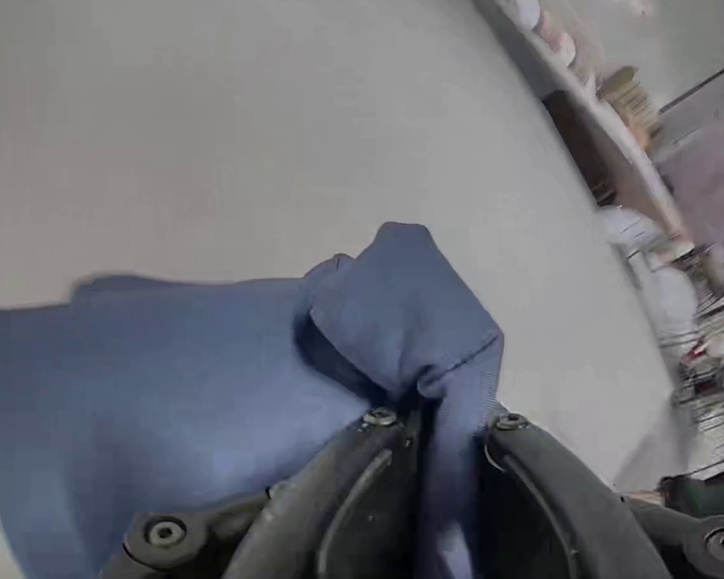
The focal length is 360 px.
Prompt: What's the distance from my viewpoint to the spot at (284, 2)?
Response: 31.6 cm

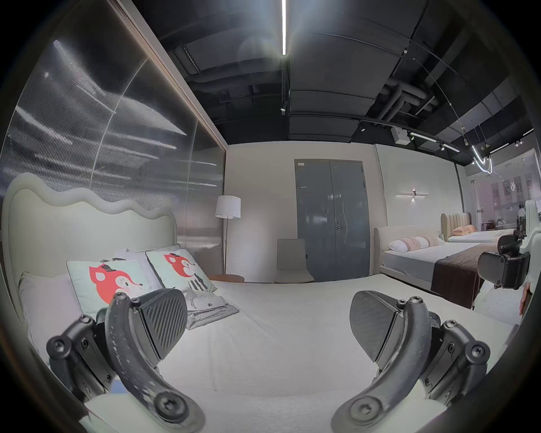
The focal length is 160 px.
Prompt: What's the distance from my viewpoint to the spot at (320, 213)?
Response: 286.0 cm

